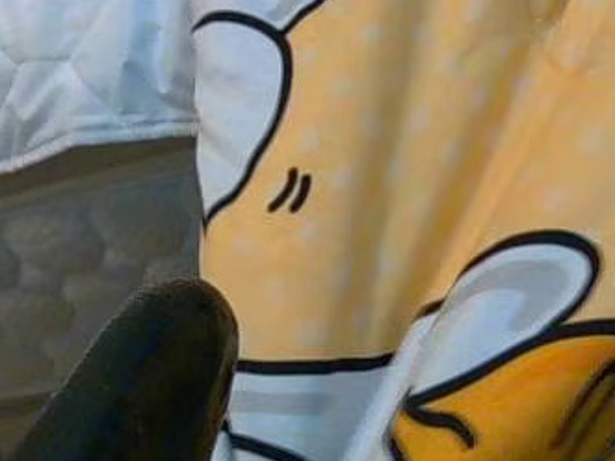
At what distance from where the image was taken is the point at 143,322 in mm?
87

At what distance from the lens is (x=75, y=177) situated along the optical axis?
49.9 centimetres

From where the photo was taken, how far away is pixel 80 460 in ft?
0.215

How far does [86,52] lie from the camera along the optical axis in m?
0.465

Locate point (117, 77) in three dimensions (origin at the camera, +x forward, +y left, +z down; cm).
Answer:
(45.8, 10.6, -8.7)

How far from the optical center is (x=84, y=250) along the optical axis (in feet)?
1.834

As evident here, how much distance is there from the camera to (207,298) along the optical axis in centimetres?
9.8

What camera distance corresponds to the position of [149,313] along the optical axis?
8.9cm

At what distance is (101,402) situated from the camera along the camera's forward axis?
0.072 meters

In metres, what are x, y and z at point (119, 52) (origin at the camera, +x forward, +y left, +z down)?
(0.458, 0.105, -0.100)

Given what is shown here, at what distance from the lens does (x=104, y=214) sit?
0.532 meters

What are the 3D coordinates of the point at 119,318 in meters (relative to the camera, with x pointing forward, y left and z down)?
(0.089, 0.021, 0.010)
